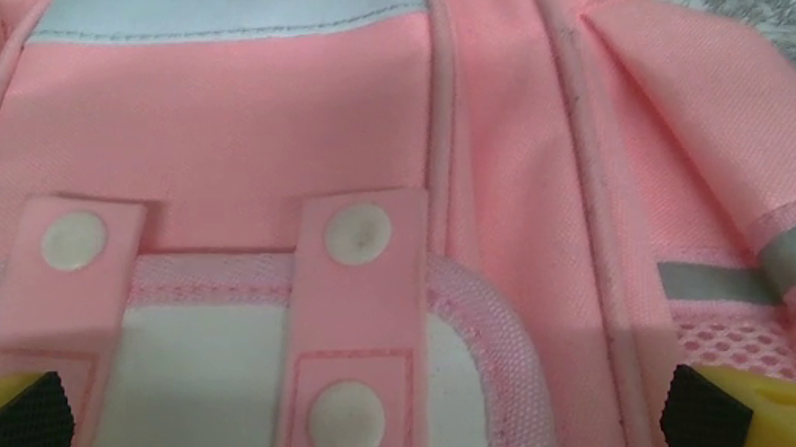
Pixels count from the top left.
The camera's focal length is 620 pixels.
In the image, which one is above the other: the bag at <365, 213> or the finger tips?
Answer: The bag at <365, 213> appears above the finger tips in the image.
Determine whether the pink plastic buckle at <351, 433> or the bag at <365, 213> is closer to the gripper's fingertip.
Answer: The pink plastic buckle sits closer.
